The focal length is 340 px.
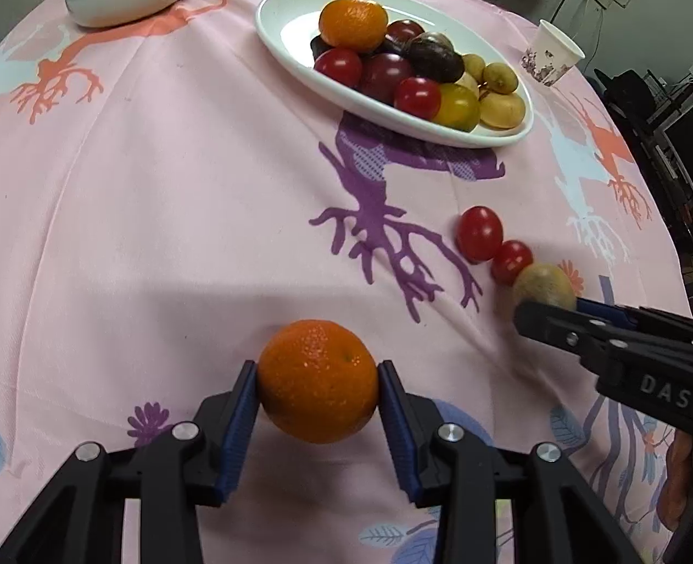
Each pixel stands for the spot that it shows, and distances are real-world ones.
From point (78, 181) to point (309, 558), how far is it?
234mm

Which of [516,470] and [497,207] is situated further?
[497,207]

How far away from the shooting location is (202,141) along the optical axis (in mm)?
174

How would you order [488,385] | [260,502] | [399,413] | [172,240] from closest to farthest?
[399,413]
[260,502]
[172,240]
[488,385]

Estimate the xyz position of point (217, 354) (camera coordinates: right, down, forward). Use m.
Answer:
(-0.057, 0.033, 0.140)

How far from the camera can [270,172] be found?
17.9 centimetres

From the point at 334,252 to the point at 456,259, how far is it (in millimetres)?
75

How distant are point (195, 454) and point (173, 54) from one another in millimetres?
273

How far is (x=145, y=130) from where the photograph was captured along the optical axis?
165mm

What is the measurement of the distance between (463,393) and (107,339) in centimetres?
18.1

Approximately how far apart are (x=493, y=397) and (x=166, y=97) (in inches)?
10.94

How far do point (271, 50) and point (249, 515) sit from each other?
0.869 ft

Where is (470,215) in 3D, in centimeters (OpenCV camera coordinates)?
(7.3, -3.8, 18.5)

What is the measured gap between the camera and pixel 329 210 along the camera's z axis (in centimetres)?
18.1

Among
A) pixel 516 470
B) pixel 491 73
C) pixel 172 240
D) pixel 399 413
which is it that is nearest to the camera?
pixel 516 470

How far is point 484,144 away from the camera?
197 mm

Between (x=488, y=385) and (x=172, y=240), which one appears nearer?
(x=172, y=240)

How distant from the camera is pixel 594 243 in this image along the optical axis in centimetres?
25.3

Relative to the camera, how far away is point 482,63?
0.220m

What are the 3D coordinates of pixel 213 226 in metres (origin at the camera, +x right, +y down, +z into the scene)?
(-0.067, -0.028, 0.160)

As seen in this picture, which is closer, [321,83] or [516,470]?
[516,470]

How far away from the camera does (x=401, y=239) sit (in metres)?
0.187

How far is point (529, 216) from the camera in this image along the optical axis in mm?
233
